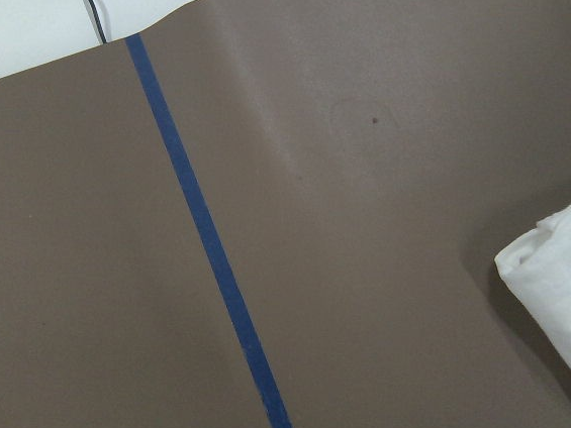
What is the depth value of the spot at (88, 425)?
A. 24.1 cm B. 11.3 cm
A.
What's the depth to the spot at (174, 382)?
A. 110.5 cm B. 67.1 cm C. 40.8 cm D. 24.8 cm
D.
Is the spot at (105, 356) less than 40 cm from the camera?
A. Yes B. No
A.
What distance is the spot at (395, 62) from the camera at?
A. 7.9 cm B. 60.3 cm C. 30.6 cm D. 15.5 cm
C.
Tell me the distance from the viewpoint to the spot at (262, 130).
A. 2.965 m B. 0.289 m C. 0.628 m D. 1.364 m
B.
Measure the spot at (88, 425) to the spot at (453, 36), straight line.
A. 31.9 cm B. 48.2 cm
A.
